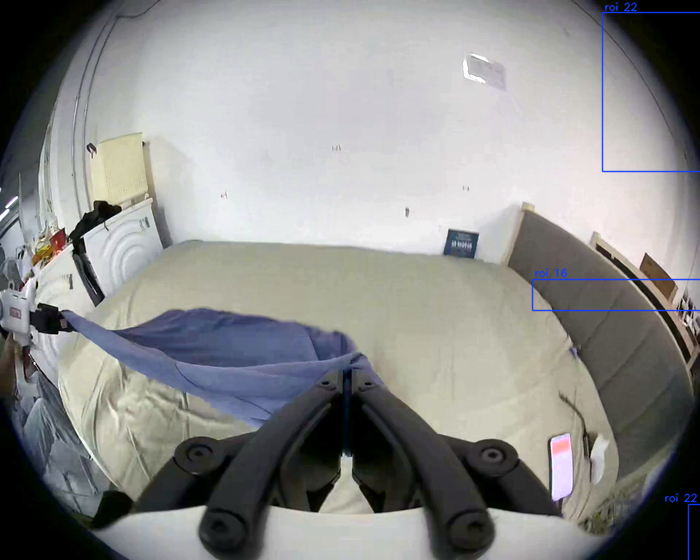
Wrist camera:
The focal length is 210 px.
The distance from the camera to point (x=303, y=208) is 96.7 centimeters.
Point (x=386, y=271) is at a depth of 80.0 centimeters.
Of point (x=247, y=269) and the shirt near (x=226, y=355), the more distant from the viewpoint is point (x=247, y=269).
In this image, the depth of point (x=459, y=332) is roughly 50.8 centimeters.
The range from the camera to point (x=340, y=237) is 102.6 centimeters.
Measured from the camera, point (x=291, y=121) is 73.9 centimeters away.
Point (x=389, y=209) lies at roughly 92.5 centimeters from the camera.
